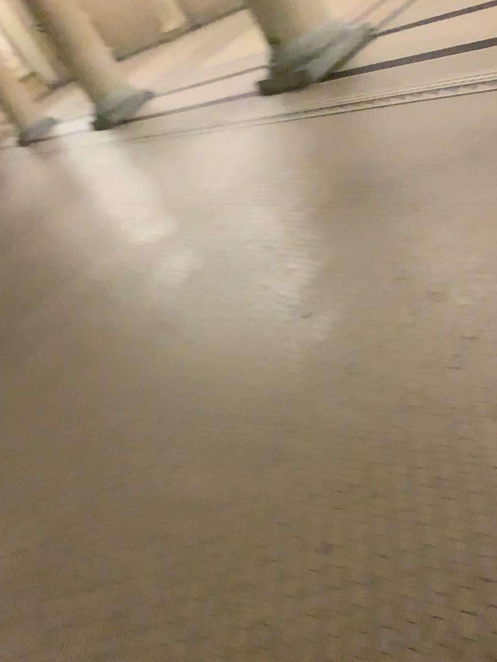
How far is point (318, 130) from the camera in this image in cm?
445

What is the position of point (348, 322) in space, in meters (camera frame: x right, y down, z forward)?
(0.35, -0.03, 2.33)

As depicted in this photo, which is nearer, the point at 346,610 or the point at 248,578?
the point at 346,610

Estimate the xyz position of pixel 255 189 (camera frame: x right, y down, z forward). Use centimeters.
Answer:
(4, -86, 412)

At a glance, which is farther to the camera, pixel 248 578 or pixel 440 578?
pixel 248 578

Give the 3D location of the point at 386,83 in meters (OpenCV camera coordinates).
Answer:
(0.92, -1.65, 4.48)

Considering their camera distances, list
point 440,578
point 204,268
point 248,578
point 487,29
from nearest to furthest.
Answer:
point 440,578, point 248,578, point 204,268, point 487,29

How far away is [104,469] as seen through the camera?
2.41 metres

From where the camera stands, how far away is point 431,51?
4.46m

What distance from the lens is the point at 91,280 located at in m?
4.39

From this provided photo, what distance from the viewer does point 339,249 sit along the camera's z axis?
2828 millimetres

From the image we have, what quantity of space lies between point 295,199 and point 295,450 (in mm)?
1970

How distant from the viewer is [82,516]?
224cm

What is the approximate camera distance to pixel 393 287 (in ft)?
7.74

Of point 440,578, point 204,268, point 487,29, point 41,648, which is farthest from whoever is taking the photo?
point 487,29

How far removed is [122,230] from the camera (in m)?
4.98

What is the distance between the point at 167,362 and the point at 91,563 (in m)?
1.01

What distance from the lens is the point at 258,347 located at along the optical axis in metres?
2.53

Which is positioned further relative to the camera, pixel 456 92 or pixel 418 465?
pixel 456 92

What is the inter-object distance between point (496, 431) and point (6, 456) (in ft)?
7.01

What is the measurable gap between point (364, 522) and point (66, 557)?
104 cm

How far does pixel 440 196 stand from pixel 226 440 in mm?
1369

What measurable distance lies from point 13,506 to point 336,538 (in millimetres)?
1464
